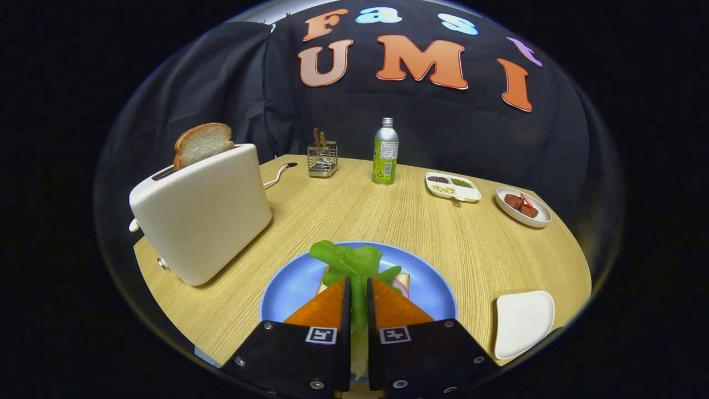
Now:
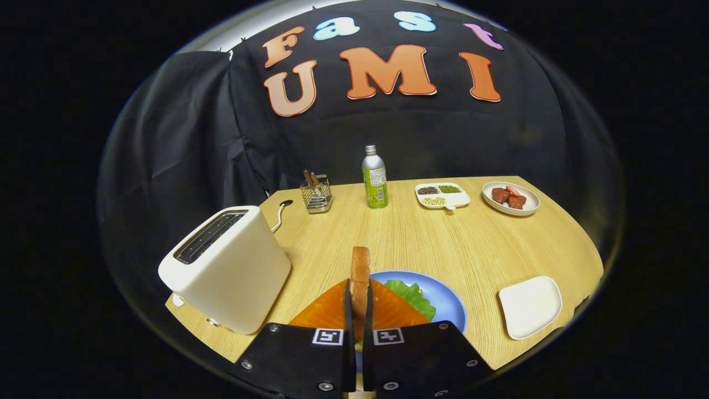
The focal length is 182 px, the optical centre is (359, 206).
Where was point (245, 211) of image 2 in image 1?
[237, 147]
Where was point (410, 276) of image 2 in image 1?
[400, 256]
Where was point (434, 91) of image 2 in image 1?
[465, 86]
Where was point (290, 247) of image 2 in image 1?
[278, 203]
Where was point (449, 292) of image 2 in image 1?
[442, 283]
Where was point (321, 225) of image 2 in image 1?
[318, 189]
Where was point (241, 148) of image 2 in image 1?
[261, 109]
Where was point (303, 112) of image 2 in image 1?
[330, 84]
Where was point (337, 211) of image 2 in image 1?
[339, 179]
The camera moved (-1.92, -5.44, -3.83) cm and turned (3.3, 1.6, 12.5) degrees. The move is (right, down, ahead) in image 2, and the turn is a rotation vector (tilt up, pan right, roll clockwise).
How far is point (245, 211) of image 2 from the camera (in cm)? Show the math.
Match in image 1: (237, 147)
Lens distortion: too large to triangulate
Depth by eye ≈ 26.2 cm
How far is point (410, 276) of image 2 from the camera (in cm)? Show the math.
Match in image 1: (400, 256)
Lens distortion: too large to triangulate
Depth by eye ≈ 26.6 cm
